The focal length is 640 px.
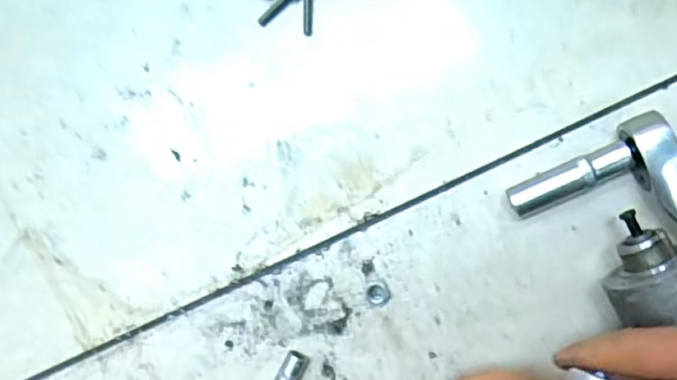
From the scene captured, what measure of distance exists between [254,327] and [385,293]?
0.079 metres

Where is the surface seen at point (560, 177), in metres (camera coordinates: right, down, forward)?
(0.116, -0.007, 0.336)

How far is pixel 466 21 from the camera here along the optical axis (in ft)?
1.166

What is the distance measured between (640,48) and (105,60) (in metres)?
0.302

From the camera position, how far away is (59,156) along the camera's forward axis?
379mm

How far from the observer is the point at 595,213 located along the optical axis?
0.353 meters

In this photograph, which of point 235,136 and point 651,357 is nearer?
point 651,357

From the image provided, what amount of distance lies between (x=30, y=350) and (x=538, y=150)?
1.053 feet

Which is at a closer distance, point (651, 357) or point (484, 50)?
point (651, 357)

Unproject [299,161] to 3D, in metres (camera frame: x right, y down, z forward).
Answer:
(-0.022, -0.016, 0.367)

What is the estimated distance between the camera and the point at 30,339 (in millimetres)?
383

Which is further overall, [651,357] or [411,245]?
[411,245]

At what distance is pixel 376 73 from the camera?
362 millimetres

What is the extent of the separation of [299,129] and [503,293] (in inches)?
5.81

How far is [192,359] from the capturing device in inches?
14.74

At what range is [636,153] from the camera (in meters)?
0.324

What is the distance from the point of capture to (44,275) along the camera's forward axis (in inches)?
14.92

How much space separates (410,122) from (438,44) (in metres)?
0.046

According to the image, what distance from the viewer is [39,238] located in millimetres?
379

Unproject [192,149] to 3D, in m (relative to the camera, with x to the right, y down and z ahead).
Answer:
(-0.086, -0.024, 0.372)

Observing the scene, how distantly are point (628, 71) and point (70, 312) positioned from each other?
34.7 cm
